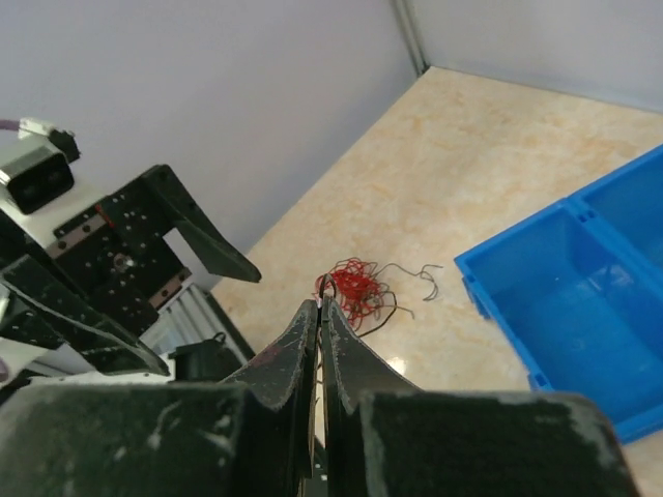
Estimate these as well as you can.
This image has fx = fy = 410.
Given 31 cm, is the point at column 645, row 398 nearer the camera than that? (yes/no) no
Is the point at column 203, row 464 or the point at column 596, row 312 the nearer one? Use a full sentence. In this photo, of the point at column 203, row 464 and the point at column 596, row 312, the one closer to the camera is the point at column 203, row 464.
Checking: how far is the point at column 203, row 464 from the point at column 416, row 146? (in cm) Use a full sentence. From the point at column 203, row 464 to the point at column 416, row 146 it is 82.6 cm.
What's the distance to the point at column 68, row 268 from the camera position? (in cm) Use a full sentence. Seen from the camera, the point at column 68, row 268 lies at a depth of 28.5 cm.
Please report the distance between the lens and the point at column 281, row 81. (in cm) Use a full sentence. The estimated depth of the point at column 281, row 81 from the camera is 78.2 cm.
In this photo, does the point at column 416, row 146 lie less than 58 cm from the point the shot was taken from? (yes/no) no
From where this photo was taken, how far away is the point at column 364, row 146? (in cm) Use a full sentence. From the viewpoint of this photo, the point at column 364, row 146 is 87.6 cm away.
